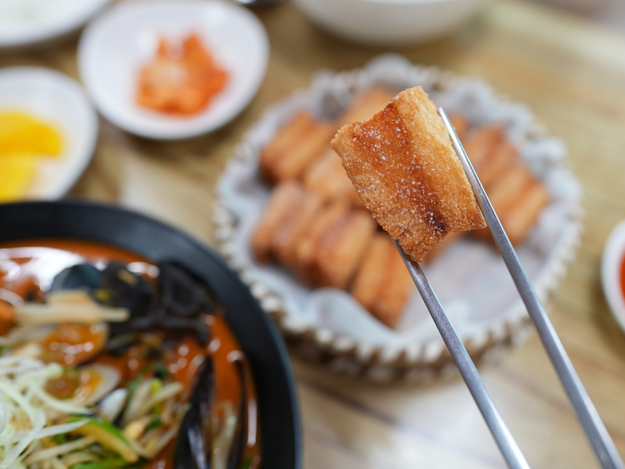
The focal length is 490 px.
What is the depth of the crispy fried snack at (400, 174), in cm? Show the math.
Edges: (403, 90), (478, 228)
Physical span ≈ 5.2 cm
Apparent span = √((478 − 403)² + (228 − 90)²) = 157 px
Distance from the camera = focal length × physical span / apparent span = 490 × 5.2 / 157 = 16.2 cm
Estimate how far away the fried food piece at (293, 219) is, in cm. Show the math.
Edges: (303, 186), (259, 260)
Physical span ≈ 5.2 cm
Apparent span = √((303 − 259)² + (260 − 186)²) = 86 px
Distance from the camera = focal length × physical span / apparent span = 490 × 5.2 / 86 = 29.6 cm
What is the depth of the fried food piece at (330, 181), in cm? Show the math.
Edges: (316, 159), (365, 208)
Physical span ≈ 4.5 cm
Apparent span = √((365 − 316)² + (208 − 159)²) = 69 px
Distance from the camera = focal length × physical span / apparent span = 490 × 4.5 / 69 = 32.0 cm
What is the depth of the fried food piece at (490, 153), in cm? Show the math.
Edges: (474, 130), (498, 177)
Physical span ≈ 3.5 cm
Apparent span = √((498 − 474)² + (177 − 130)²) = 53 px
Distance from the camera = focal length × physical span / apparent span = 490 × 3.5 / 53 = 32.4 cm
